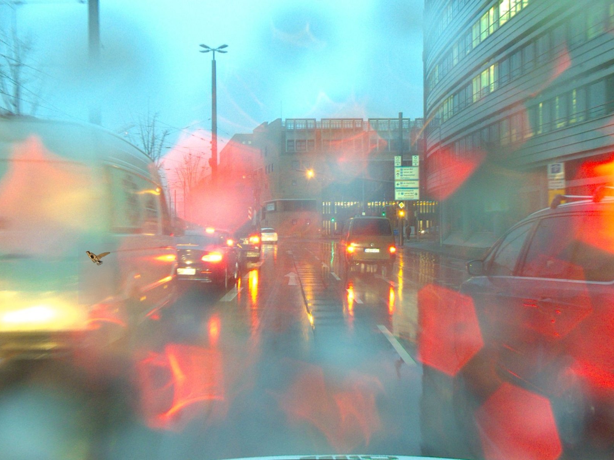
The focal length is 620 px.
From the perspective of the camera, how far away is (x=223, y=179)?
29381 millimetres

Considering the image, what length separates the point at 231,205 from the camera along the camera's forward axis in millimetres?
29374

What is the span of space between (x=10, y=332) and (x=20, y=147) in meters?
1.66

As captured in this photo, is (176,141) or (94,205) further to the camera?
(176,141)

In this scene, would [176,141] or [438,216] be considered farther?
[176,141]

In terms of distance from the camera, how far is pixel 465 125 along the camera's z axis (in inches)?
1235

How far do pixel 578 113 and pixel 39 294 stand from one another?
21.7 metres

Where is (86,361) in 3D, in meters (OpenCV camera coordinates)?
(-2.10, 1.19, 5.93)

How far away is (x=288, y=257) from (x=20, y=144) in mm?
23853

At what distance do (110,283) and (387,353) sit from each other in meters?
51.5

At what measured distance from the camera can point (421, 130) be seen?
55.3 m

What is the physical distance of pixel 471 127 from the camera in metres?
31.4

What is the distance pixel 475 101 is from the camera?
102ft

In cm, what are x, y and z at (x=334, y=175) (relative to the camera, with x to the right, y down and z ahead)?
(251, -473, 5657)

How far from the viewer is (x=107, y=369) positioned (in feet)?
19.1

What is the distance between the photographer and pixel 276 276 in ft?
96.8

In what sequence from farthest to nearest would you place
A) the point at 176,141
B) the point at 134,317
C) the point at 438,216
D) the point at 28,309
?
the point at 176,141, the point at 438,216, the point at 134,317, the point at 28,309

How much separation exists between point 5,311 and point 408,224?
169ft

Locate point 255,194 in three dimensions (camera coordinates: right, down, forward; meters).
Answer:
(-2.64, -1.71, 31.83)

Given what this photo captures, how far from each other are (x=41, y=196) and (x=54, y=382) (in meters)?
1.68

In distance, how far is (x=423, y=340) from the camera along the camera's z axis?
55.4 meters

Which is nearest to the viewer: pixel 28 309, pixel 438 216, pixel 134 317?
pixel 28 309

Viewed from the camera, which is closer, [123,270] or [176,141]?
[123,270]
